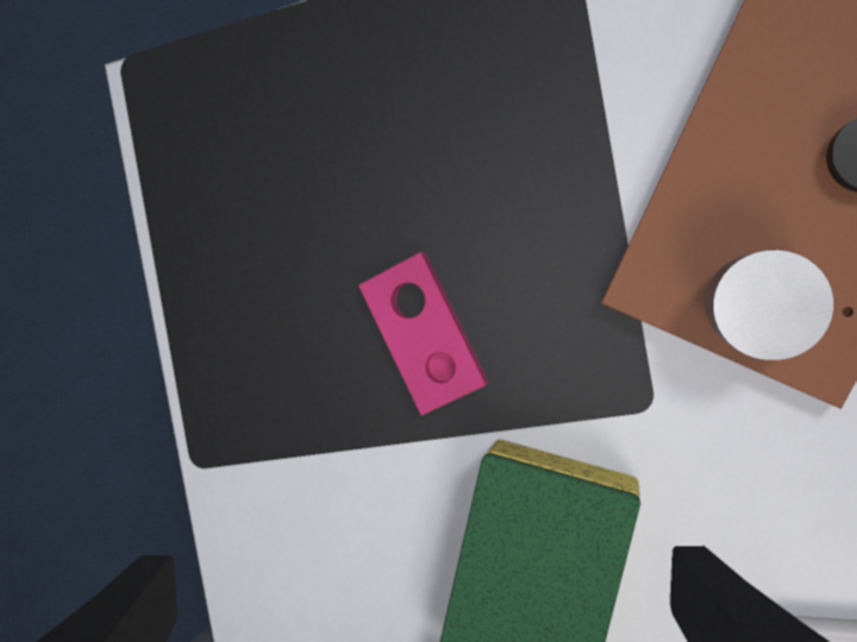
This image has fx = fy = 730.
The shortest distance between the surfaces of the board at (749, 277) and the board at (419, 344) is 0.067 m.
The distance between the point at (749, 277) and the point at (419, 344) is 0.155 m.
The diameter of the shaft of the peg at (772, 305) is 0.044 m.
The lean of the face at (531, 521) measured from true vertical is 90 deg.
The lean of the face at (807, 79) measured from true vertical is 90 deg.
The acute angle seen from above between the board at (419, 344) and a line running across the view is 63 deg.
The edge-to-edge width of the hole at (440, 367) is 0.016 m.
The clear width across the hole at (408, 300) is 0.018 m.
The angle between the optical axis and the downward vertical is 15 deg.
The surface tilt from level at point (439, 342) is 0 deg.
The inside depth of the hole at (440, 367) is 0.008 m.
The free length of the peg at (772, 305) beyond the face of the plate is 0.034 m.
